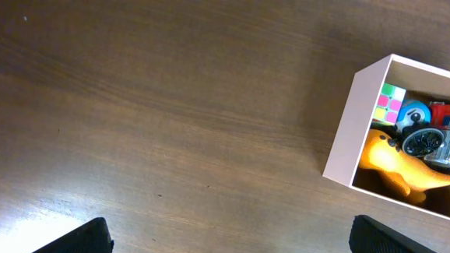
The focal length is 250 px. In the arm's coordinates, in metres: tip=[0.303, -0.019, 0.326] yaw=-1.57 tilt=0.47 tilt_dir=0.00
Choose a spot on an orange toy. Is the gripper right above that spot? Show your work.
Orange toy: pixel (408, 176)
Going straight down, the gripper lands at: (233, 164)
Gap right in the image ≈ 0.256 m
Gap up in the image ≈ -0.011 m
Image right, in the arm's axes = (cos(yaw), sin(yaw)) = (cos(-1.57), sin(-1.57)) = (0.001, -1.000)
Image up, in the arm's axes = (-sin(yaw), cos(yaw)) = (1.000, 0.001)
Move = gap right · image right + gap up · image up = 0.256 · (0.001, -1.000) + (-0.011) · (1.000, 0.001) = (-0.011, -0.256) m
Target = tip + move = (0.303, -0.019) + (-0.011, -0.256) = (0.292, -0.275) m
Length of the move = √((-0.011)² + (-0.256)²) = 0.256 m
Lined up (within 0.02 m)? 0.256 ≥ 0.02, so no
